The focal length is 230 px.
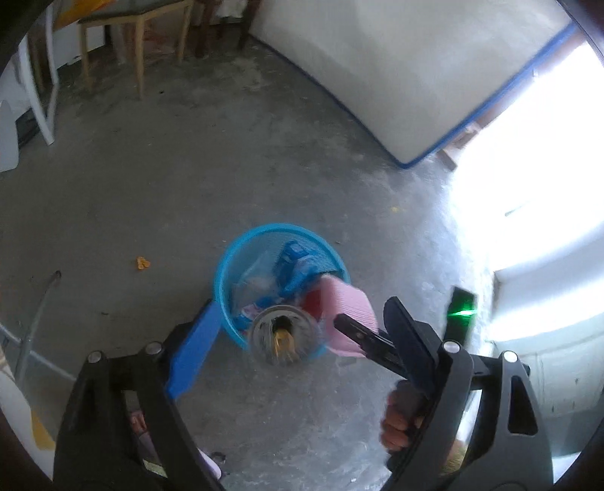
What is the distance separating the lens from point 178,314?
0.489 m

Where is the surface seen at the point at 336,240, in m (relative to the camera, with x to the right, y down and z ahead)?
(0.105, 0.001, 0.744)

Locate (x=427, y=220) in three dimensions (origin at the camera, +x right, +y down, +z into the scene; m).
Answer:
(0.592, -0.094, 0.996)

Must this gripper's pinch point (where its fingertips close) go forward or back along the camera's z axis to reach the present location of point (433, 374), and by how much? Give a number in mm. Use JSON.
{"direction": "back", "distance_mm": 69}

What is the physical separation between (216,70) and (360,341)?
1222 millimetres

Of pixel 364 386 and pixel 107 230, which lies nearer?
pixel 107 230

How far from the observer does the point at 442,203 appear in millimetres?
1118

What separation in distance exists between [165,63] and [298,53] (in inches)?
28.66

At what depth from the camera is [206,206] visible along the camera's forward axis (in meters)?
0.614

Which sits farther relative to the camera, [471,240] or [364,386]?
[471,240]

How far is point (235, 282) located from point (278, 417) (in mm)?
396

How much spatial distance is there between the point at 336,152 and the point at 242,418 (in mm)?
979

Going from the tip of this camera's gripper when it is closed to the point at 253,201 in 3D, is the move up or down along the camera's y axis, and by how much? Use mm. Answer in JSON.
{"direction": "up", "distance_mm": 152}

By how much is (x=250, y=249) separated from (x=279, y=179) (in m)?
0.379

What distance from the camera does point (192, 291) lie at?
0.523 m

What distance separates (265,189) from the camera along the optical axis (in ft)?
2.328

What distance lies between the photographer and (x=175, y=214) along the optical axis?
0.571 meters

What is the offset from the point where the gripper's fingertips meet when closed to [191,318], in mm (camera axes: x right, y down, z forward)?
(-276, 157, 367)

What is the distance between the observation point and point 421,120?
0.850 meters

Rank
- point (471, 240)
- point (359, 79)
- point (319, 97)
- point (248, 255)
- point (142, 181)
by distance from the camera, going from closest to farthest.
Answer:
point (248, 255) → point (142, 181) → point (359, 79) → point (319, 97) → point (471, 240)

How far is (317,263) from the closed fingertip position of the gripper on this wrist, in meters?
0.330

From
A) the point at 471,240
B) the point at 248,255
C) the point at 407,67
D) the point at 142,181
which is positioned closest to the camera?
the point at 248,255

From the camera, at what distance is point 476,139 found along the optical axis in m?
1.536

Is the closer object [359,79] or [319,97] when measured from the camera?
[359,79]

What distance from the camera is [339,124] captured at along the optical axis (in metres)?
0.991

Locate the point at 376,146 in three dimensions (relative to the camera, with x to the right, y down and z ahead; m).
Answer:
(0.362, -0.463, 1.043)

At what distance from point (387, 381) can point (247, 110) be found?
1129 mm
